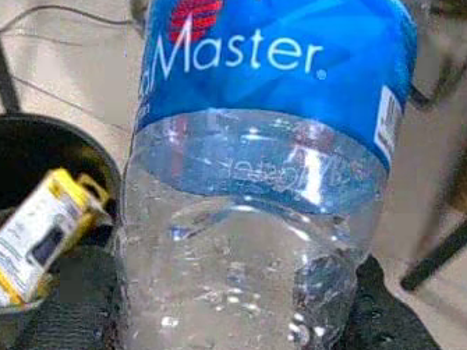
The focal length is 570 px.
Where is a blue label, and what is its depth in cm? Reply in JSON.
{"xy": [276, 62], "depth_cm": 7.9}
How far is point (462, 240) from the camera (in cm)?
73.4
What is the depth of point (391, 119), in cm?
8.8
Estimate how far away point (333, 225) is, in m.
0.083
